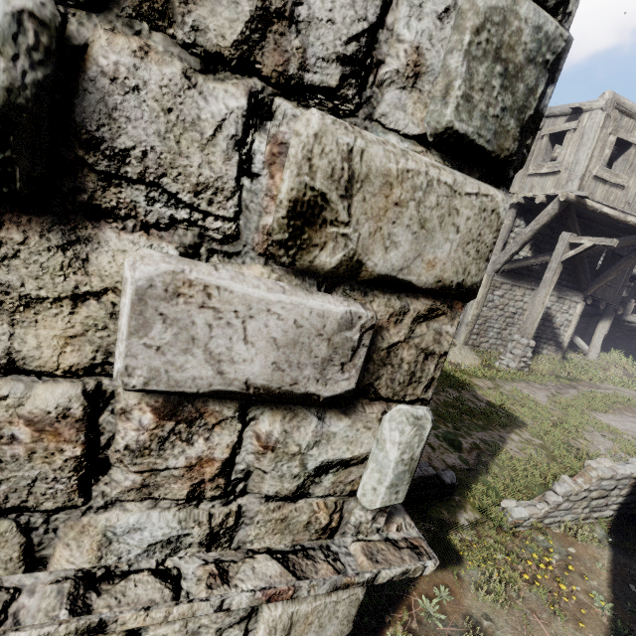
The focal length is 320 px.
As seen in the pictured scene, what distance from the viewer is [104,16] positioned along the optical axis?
94cm

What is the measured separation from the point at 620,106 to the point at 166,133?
45.8 ft

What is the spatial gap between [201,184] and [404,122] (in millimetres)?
857

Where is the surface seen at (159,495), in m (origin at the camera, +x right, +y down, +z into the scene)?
(-0.73, 0.82, 1.46)

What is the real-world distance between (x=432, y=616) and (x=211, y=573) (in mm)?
3119

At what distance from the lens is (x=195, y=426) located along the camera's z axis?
1418 mm

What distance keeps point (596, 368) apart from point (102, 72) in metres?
18.2

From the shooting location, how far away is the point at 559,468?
5.61 meters

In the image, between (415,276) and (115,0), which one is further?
(415,276)

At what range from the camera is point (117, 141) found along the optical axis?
103 cm

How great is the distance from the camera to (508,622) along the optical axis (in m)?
3.38

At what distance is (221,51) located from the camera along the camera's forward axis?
105 cm

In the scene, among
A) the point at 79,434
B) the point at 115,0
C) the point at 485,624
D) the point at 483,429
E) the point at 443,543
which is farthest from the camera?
the point at 483,429

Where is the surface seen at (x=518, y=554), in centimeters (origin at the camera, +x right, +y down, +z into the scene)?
(264, 311, 419)

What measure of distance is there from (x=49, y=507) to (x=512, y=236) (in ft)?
47.5

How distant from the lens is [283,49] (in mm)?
1099

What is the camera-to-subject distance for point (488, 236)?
5.12 feet

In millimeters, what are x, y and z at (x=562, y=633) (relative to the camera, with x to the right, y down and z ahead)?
(2571, 3312, 3338)

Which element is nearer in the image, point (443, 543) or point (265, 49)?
point (265, 49)

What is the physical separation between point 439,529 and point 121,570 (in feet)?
14.2

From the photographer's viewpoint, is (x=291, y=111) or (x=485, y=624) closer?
(x=291, y=111)

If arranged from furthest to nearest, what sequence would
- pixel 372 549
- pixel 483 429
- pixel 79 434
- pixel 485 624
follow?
pixel 483 429
pixel 485 624
pixel 372 549
pixel 79 434

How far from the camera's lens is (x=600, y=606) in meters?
3.61
